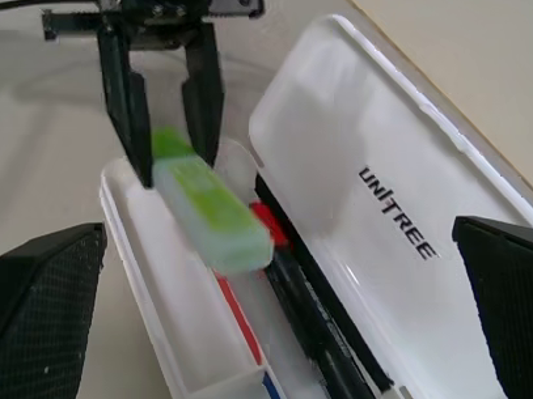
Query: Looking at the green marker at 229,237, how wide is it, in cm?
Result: 2.5 centimetres.
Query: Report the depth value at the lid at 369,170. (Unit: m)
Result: 0.242 metres.
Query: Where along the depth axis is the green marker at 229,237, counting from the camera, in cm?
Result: 19.0 centimetres.
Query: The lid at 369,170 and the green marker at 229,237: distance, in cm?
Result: 8.7 centimetres.
